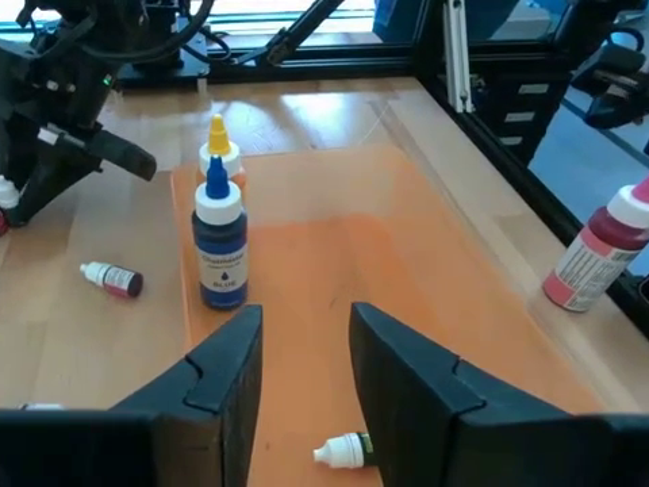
If one person said the blue bottle at pixel (x=219, y=222) is left of the cap at pixel (x=637, y=207) and another said the cap at pixel (x=637, y=207) is left of the blue bottle at pixel (x=219, y=222), which claim would be right, the first claim or the second claim? Answer: the first claim
Which way would you flick the cap at pixel (x=637, y=207), left or right from the camera's view, to shrink its gap to the blue bottle at pixel (x=219, y=222)? Answer: left
